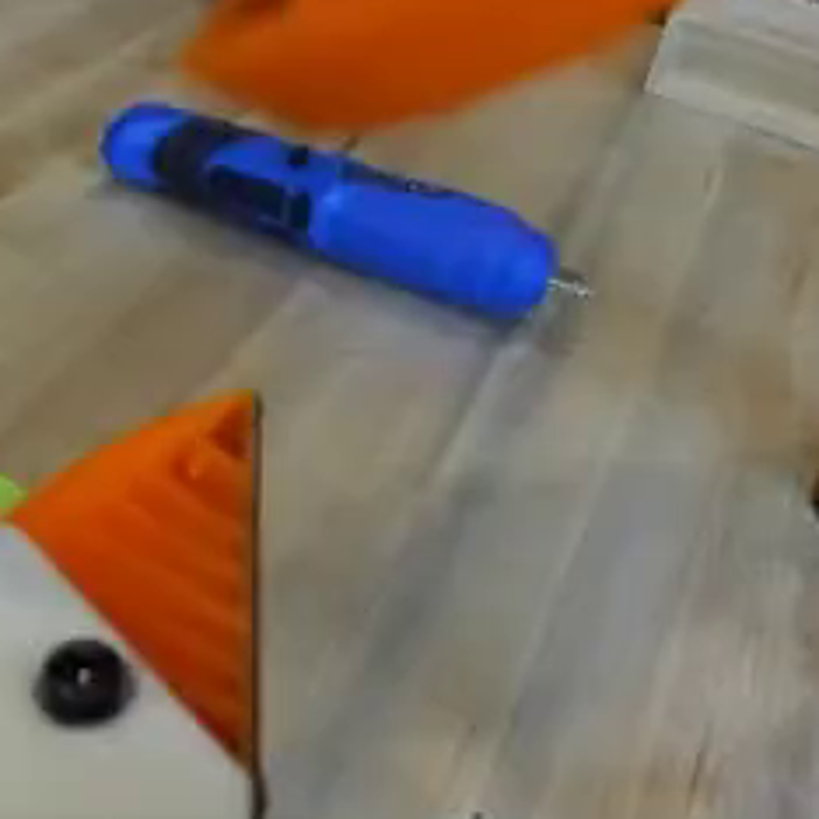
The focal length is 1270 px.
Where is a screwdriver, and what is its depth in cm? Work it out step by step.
Position in the image: (411, 232)
Endpoints: (105, 130), (587, 291)
Apparent size = sqrt((587 - 105)**2 + (291 - 130)**2) = 508 px
True size ~ 23.0 cm
Distance = focal length * true size / apparent size = 1270 * 23.0 / 508 = 57.5 cm
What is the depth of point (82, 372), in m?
0.473
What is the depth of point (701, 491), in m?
0.475
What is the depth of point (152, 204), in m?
0.583
